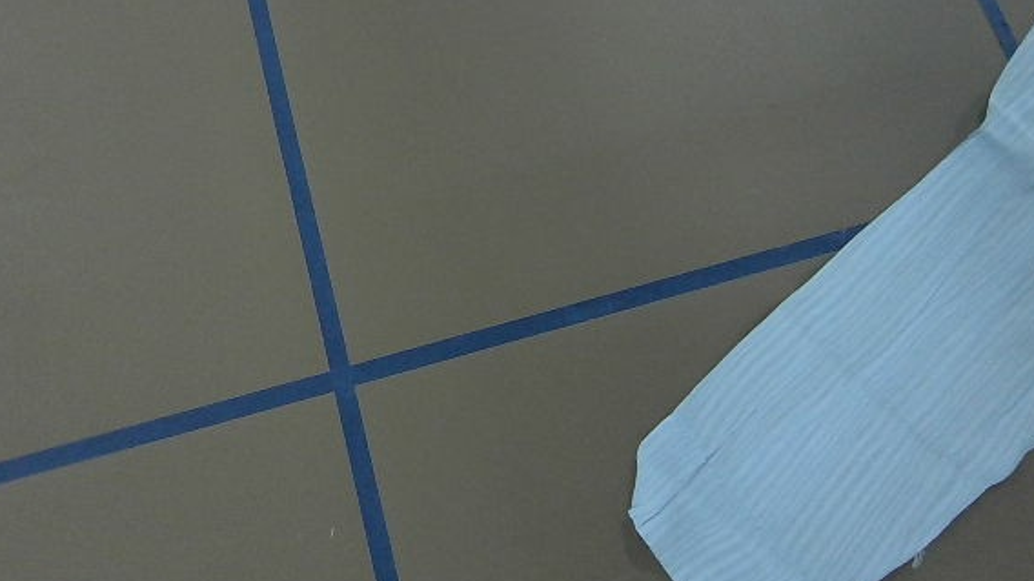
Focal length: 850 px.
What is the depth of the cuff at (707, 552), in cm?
39.8
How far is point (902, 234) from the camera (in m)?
0.44
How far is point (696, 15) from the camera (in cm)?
48.1
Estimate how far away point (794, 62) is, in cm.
47.3
